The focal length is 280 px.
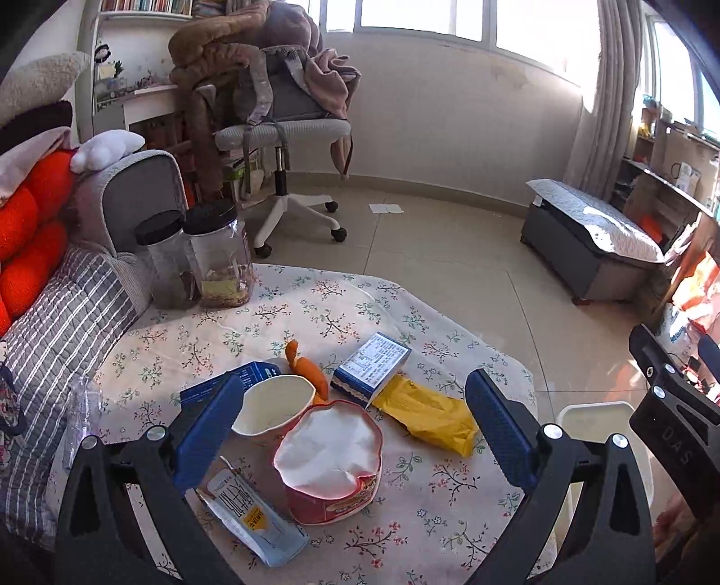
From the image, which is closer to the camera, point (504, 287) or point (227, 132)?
point (227, 132)

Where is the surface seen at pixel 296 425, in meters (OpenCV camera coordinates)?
(-0.049, 0.106, 0.212)

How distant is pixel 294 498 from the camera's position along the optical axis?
0.568 feet

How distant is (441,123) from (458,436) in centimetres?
165.5

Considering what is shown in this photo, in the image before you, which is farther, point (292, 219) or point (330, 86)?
point (292, 219)

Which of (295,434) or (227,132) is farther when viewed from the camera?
(227,132)

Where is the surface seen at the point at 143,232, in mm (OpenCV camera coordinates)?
(-331, -103, 334)

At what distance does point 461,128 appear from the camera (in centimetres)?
133.4

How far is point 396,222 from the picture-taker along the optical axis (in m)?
1.321

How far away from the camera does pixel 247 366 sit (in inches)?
12.01

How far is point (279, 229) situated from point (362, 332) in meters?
0.939

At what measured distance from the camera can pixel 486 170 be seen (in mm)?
1465

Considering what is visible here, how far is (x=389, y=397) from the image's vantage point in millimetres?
317

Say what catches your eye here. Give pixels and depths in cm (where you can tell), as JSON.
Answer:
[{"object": "office chair", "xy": [279, 135], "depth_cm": 73.8}, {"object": "sofa", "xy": [67, 279]}, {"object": "yellow wrapper", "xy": [427, 416], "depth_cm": 28.9}, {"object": "white paper cup", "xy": [276, 405], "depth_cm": 23.5}, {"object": "light-blue sachet", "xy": [252, 522], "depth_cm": 17.9}, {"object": "crushed red noodle cup", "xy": [330, 463], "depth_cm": 18.4}]

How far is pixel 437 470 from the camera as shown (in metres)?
0.246

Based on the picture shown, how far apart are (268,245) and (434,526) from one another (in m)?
1.027

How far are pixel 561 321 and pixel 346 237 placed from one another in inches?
36.92

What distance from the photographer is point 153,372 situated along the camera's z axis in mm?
321
